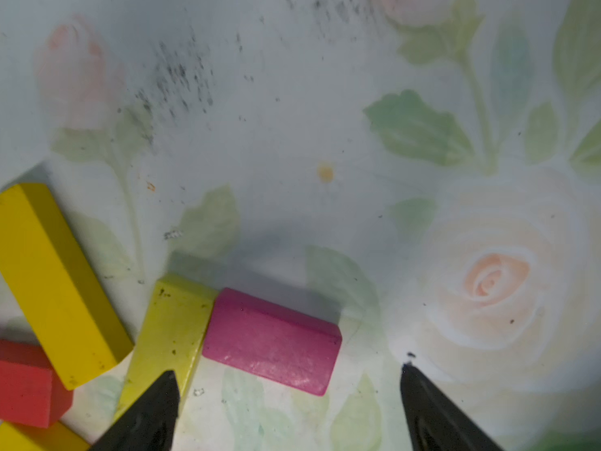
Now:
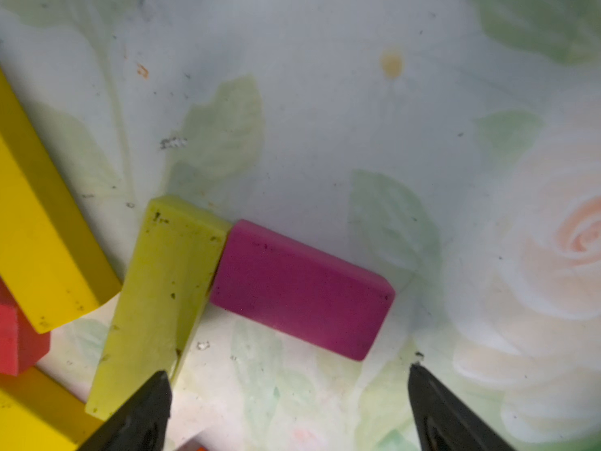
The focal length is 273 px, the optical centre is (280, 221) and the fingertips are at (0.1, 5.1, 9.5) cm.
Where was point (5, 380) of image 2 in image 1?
[37, 433]
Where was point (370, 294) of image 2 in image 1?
[325, 339]
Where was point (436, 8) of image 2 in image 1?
[351, 135]
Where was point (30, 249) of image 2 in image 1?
[66, 322]
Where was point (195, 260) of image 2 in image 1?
[190, 323]
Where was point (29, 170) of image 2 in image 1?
[68, 263]
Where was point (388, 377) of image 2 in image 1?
[352, 409]
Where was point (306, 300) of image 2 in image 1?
[276, 348]
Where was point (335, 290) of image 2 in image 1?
[297, 339]
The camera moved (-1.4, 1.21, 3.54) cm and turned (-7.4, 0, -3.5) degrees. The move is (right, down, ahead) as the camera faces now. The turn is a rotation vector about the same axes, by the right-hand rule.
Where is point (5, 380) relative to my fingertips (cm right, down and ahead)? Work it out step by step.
In image 1: (37, 433)
Lens distortion: small
With the camera's turn undone = (37, 433) rotated by (7.4, 0, 3.5) degrees = (46, 368)
Disparity in x = 46 - 5 = 41 px
Pixels from centre = 46 - 280 = -234 px
Depth = (focal length * move right - pixels from centre * move ahead) / disparity = (273 * (-1.4) - (-234) * 3.54) / 41 = (-382.2 - (-828.36)) / 41 = 446.16 / 41 = 10.9 cm
Right of the camera ~ -11.0 cm
Down from the camera ~ 5.9 cm
From the fingertips = (right, down, depth) - fingertips = (-11.0, 5.9, 10.9) - (0.1, 5.1, 9.5) = (-11.1, 0.8, 1.4) cm
Would closing now pinch that exact spot? no
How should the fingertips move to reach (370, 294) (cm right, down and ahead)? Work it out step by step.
In image 1: (325, 339)
Lens distortion: small
With the camera's turn undone = (325, 339) rotated by (7.4, 0, 3.5) degrees = (317, 302)
Disparity in x = 317 - 370 = -53 px
Pixels from centre = 317 - 280 = 37 px
Depth = (focal length * move right - pixels from centre * move ahead) / disparity = (273 * (-1.4) - 37 * 3.54) / (-53) = (-382.2 - 130.98) / (-53) = -513.18 / (-53) = 9.7 cm
Right of the camera ~ 3.2 cm
Down from the camera ~ 2.4 cm
From the fingertips = (right, down, depth) - fingertips = (3.2, 2.4, 9.7) - (0.1, 5.1, 9.5) = (3.1, -2.7, 0.2) cm
Would closing now pinch that exact spot? no
